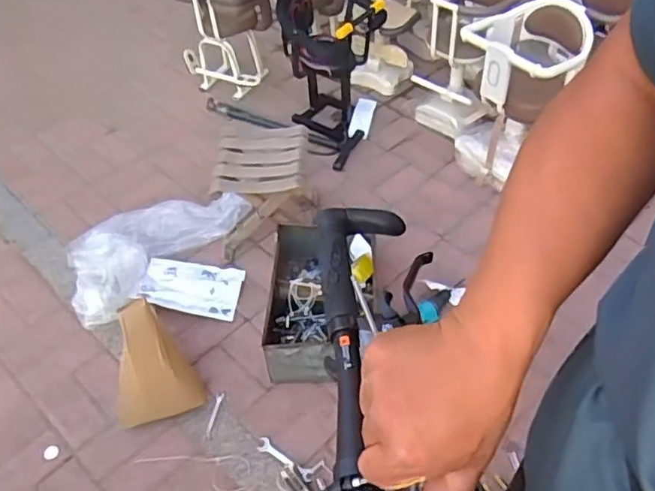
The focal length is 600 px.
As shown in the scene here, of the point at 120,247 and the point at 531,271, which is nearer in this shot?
the point at 531,271

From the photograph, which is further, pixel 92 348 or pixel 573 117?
pixel 92 348

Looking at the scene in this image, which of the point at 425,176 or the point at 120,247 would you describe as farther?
the point at 425,176

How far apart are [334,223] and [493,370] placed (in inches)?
11.83

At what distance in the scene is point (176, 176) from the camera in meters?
2.012

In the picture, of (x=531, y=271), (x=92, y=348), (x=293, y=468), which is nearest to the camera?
(x=531, y=271)

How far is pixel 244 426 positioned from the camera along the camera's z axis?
142.9 centimetres

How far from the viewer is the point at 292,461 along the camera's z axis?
4.472ft

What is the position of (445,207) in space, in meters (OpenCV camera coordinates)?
(0.364, -0.116, 1.811)

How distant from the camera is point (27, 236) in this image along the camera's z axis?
187.3cm

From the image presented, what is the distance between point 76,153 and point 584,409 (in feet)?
6.986

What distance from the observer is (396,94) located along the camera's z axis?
7.338ft

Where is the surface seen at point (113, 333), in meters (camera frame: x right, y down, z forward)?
(-0.545, 0.227, 1.598)

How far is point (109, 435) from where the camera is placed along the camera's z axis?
4.707ft

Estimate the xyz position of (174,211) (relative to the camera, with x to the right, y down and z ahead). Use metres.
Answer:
(-0.446, -0.101, 1.815)

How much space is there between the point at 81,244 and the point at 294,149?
26.11 inches

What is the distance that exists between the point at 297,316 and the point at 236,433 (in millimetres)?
311

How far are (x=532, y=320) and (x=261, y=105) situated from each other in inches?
82.40

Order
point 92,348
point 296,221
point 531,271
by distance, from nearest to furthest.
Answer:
point 531,271 → point 92,348 → point 296,221

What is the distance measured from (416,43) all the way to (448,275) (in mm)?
1081

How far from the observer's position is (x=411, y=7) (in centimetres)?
217.9

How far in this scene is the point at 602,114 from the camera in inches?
14.51

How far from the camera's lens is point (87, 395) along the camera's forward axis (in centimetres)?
149.9
